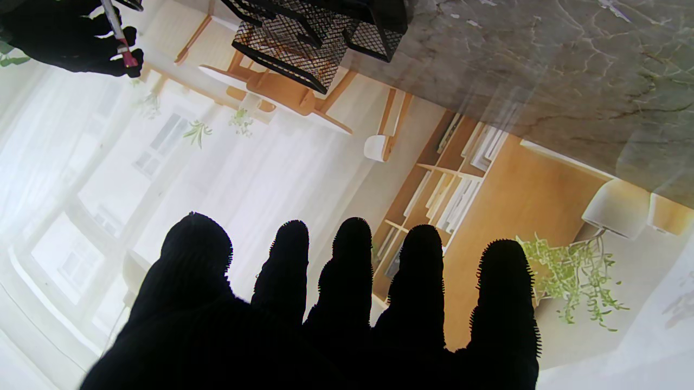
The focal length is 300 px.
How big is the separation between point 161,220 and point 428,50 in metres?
0.575

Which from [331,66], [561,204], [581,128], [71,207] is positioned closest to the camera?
[331,66]

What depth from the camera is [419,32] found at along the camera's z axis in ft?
1.014

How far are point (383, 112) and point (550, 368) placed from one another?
486 millimetres

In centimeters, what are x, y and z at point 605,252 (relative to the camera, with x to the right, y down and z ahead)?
(39.6, 8.0, 43.4)

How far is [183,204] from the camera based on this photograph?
59.6 cm

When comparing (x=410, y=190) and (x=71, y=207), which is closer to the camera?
(x=410, y=190)

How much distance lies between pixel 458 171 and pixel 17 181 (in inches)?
40.02

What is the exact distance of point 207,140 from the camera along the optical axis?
0.617m

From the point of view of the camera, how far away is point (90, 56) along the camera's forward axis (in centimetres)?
38.7

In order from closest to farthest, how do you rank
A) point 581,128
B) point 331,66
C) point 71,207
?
point 331,66 < point 581,128 < point 71,207

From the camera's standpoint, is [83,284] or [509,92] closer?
[509,92]

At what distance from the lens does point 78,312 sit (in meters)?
0.603

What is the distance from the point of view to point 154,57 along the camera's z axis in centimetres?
72.3

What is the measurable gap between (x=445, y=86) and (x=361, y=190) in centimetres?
20.9

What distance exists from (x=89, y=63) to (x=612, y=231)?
2.530 feet

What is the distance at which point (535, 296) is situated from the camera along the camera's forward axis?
448 millimetres

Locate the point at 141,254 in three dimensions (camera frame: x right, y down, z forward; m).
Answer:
(-0.401, 0.113, 0.599)

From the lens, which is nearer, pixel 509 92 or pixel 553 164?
pixel 509 92

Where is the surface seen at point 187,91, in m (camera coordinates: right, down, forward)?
(-0.351, -0.249, 0.682)

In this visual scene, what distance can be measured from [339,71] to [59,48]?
414 millimetres

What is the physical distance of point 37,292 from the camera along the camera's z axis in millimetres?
635

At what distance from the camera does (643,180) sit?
390mm
